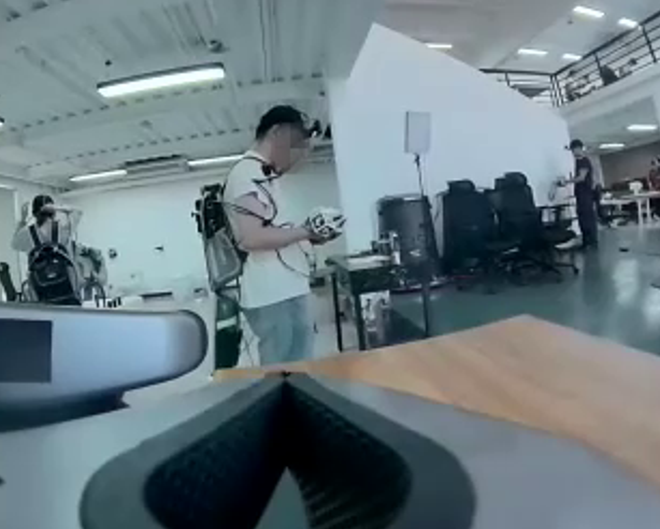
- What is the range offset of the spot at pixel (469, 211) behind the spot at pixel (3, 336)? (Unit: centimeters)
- 347.2cm
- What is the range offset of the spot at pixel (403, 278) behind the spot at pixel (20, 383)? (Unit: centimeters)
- 194.6cm
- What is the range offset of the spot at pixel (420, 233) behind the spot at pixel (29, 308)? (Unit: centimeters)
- 345.4cm
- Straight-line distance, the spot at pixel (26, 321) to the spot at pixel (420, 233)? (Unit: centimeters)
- 364.1cm
